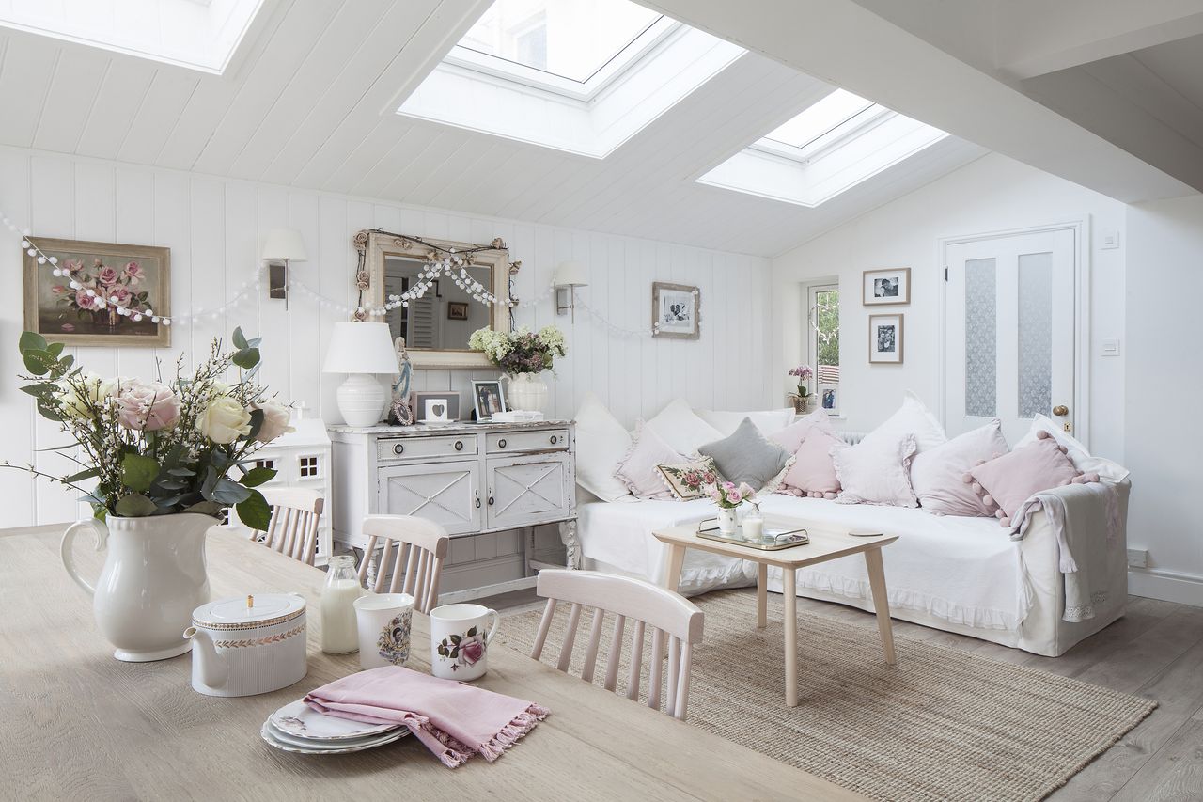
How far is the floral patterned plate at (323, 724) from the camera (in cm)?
95.9
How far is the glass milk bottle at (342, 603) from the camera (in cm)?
127.5
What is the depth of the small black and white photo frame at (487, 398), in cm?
435.5
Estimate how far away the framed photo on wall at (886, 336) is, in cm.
558.2
